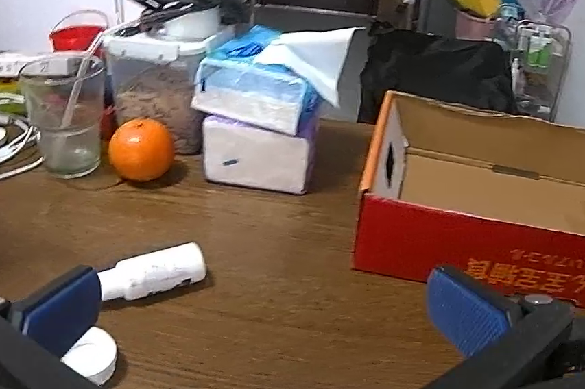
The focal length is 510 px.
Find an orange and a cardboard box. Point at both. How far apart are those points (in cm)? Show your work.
Orange: at (140, 149), depth ≈ 46.4 cm
Cardboard box: at (521, 202), depth ≈ 48.1 cm
Gap across the image ≈ 38.3 cm
Depth gap = 48.1 - 46.4 = 1.7 cm
Distance = √(gap across the image² + depth gap²) = √(38.3² + 1.7²) = 38.3 cm
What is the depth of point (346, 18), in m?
4.44
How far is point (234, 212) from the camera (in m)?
0.45
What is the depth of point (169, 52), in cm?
47.8
